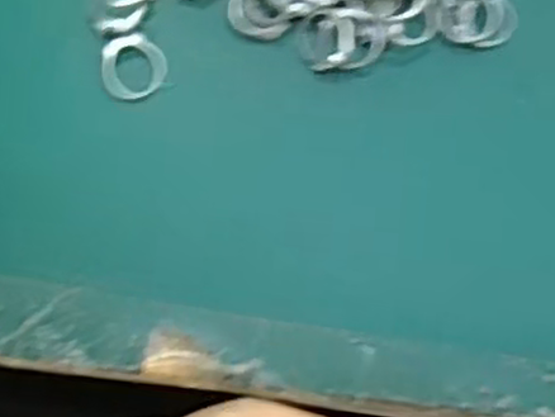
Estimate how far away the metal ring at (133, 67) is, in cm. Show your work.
Endpoints: (134, 32), (133, 103)
Real size ≈ 2.6 cm
Size in the image = sqrt((134 - 133)^2 + (103 - 32)^2) = 71 px
Focal length ≈ 900 px
Distance from the camera = focal length * real size / size in the image = 900 * 2.6 / 71 = 33.0 cm
